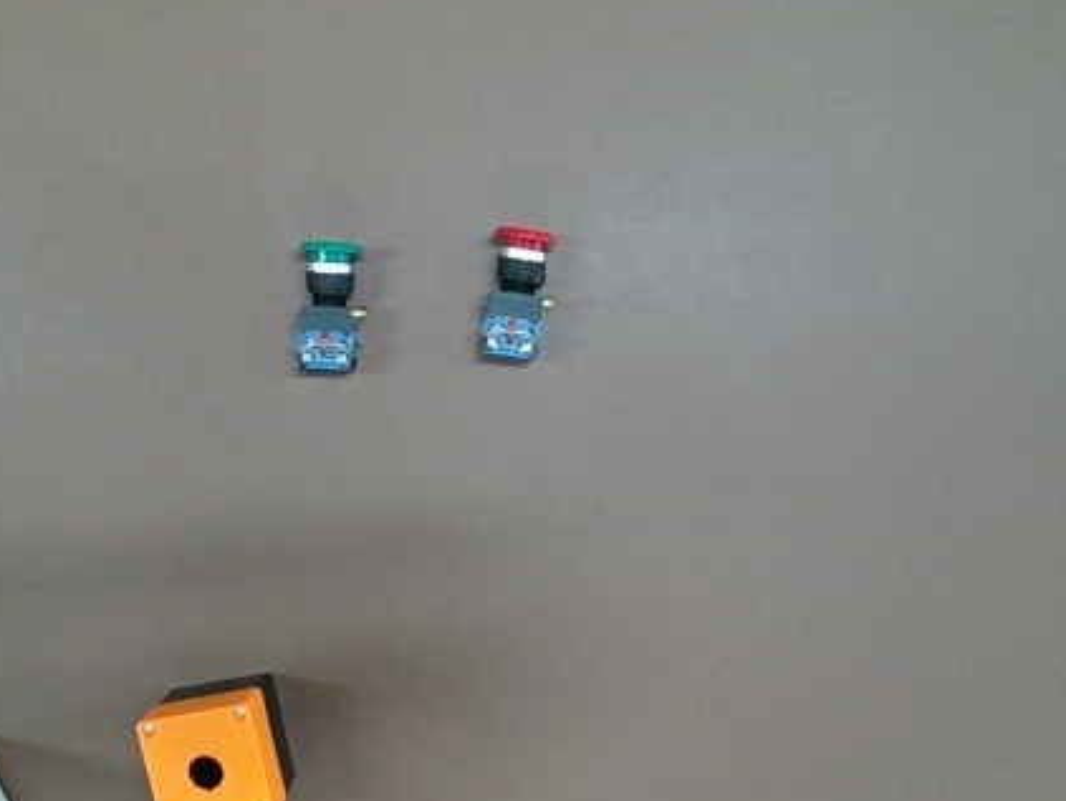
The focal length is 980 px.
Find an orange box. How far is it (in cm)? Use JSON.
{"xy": [218, 759], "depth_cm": 59.4}
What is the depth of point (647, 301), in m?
0.61
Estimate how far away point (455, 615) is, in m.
0.64
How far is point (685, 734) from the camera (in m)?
0.65
